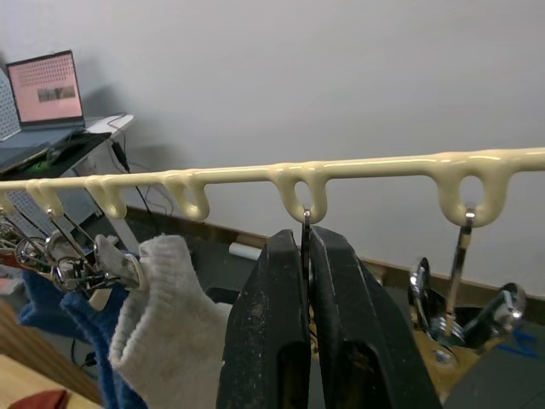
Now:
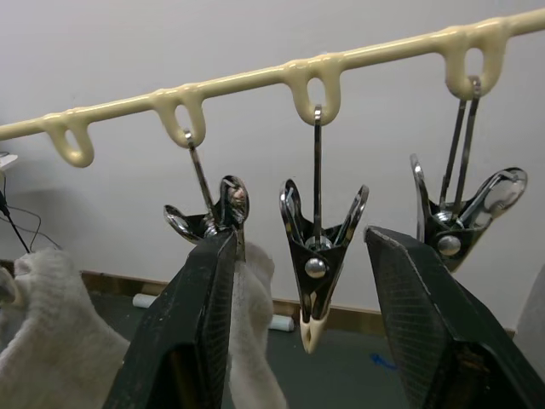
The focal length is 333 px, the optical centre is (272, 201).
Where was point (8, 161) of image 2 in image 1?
[126, 121]
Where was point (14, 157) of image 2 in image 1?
[130, 117]
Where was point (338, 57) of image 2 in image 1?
moved
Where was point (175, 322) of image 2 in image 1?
on the gripper
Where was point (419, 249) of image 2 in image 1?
on the gripper
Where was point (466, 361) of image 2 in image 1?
on the gripper
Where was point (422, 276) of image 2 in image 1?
on the gripper
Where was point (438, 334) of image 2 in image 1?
on the gripper
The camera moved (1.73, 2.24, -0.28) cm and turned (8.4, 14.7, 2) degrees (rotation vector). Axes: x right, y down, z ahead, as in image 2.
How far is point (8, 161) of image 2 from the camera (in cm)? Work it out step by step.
In image 1: (126, 121)
Lens distortion: too large to triangulate
Estimated depth ≈ 77.1 cm
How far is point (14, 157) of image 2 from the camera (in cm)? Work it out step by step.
In image 1: (130, 117)
Lens distortion: too large to triangulate
Estimated depth ≈ 79.0 cm
